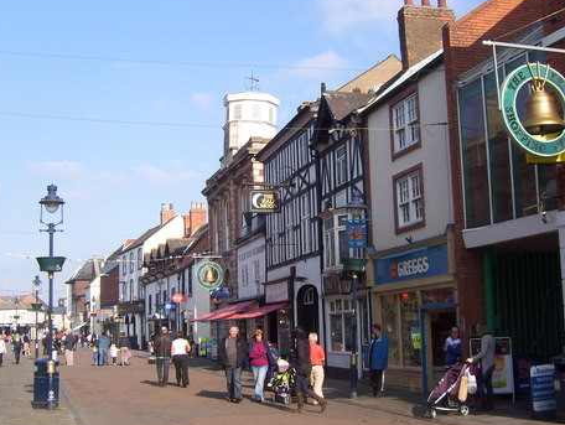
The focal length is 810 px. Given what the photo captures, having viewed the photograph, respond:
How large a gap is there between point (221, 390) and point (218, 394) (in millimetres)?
1633

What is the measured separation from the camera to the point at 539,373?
14310 millimetres

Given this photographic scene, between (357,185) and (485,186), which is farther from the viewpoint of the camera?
(357,185)

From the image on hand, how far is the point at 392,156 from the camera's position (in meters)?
23.7

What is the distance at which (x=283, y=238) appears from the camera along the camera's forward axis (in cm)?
3449

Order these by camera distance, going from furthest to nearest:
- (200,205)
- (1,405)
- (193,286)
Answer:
(200,205) > (193,286) > (1,405)

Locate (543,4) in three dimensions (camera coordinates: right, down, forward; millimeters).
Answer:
(4923, -3935, 15443)

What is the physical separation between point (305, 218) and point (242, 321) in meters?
11.1

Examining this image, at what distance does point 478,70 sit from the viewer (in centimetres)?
1888

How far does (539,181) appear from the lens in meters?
16.6

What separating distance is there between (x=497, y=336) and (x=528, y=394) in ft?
4.75

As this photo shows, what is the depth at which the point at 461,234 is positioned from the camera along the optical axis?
1963 centimetres

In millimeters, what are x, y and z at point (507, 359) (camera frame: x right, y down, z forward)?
(5019, 3293, 18352)

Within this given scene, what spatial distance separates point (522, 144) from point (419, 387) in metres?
10.4

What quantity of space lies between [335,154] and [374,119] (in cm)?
355

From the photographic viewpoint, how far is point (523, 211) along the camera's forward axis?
17.3 metres

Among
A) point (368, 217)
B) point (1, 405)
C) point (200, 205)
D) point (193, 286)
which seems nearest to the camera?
point (1, 405)

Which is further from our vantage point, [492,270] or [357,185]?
[357,185]

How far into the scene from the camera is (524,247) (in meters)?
18.6

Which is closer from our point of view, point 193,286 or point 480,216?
point 480,216

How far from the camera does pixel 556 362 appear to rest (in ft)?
45.2

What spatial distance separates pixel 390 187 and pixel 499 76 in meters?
6.25

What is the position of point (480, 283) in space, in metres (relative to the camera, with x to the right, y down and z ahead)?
(4.70, 1.68, 19.49)
